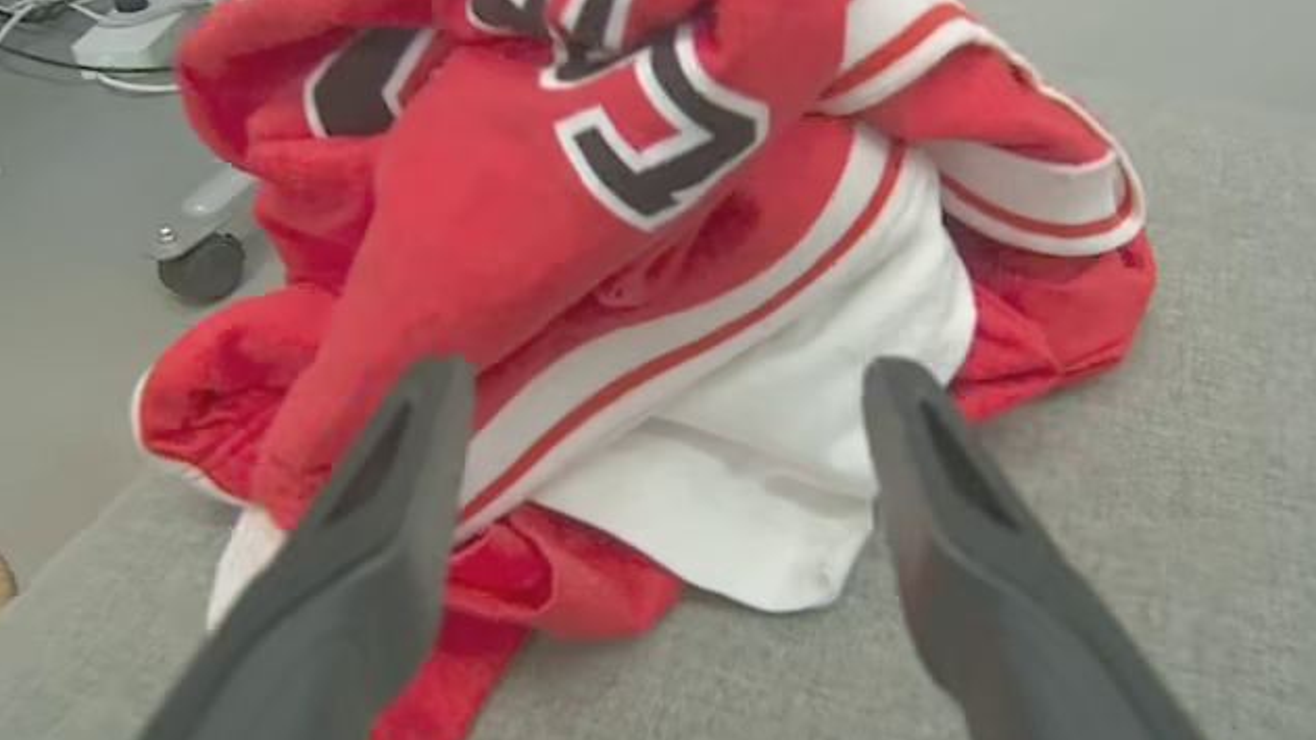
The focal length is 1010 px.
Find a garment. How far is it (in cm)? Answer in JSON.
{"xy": [647, 140], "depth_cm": 11.6}
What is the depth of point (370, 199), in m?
0.181
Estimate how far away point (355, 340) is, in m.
0.145
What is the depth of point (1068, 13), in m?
0.616
